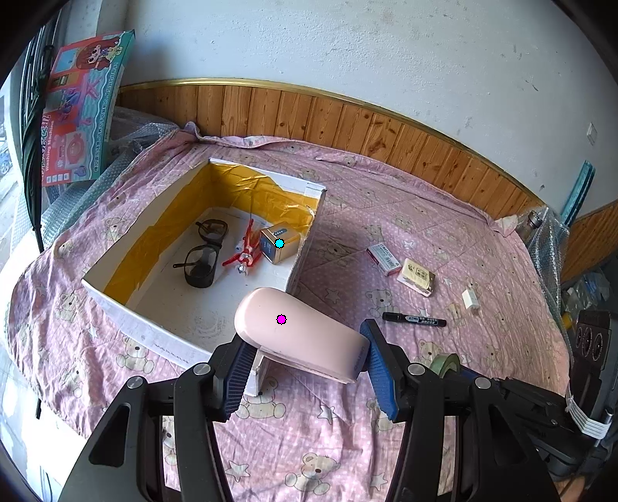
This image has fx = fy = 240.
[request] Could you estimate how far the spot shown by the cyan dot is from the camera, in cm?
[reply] ~37.2 cm
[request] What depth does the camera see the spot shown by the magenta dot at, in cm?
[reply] ~9.1 cm
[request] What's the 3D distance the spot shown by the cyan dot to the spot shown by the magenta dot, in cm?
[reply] ~28.7 cm
